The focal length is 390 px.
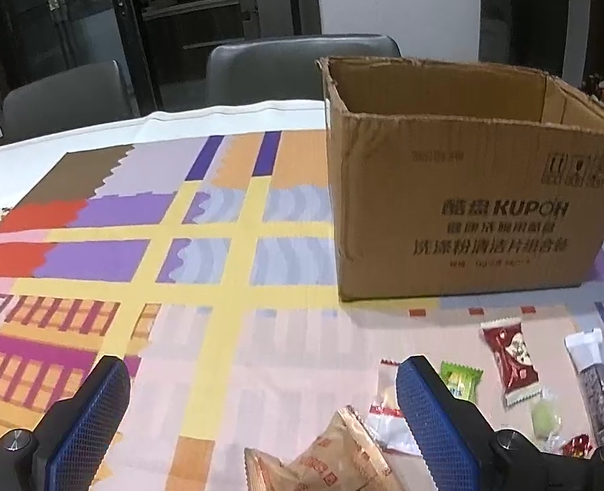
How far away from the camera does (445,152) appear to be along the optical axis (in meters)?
0.218

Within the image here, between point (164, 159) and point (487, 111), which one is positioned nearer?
point (487, 111)

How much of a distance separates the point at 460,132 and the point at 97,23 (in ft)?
5.612

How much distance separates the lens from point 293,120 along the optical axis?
2.001 feet

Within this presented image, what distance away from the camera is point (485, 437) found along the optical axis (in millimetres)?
74

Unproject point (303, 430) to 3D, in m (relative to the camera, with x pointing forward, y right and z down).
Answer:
(0.228, 0.003, 0.116)

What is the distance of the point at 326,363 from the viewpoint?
0.874ft

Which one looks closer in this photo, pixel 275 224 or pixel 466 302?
pixel 466 302

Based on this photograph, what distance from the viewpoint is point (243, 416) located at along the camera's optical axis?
23.6 centimetres

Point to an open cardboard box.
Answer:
(478,185)

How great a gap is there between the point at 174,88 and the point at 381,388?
3396 mm

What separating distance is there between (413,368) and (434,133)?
0.497ft

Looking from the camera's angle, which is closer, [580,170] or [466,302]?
[580,170]

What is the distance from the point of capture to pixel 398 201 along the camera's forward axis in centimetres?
24.1

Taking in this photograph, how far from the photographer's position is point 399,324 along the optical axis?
28.8 centimetres

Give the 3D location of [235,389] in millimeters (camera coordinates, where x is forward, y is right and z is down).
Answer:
(252, -44, 98)

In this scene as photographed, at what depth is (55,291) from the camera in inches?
13.15

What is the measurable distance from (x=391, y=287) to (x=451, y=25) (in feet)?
4.327

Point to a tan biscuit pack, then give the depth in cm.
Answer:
[322,479], 16.8 cm
